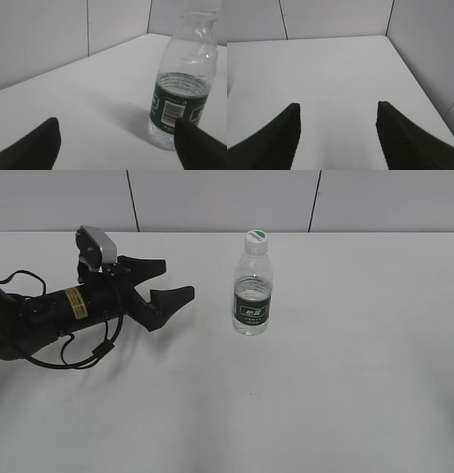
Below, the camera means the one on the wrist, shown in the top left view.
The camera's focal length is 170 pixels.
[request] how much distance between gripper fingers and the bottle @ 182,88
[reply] That's about 4.4 inches.
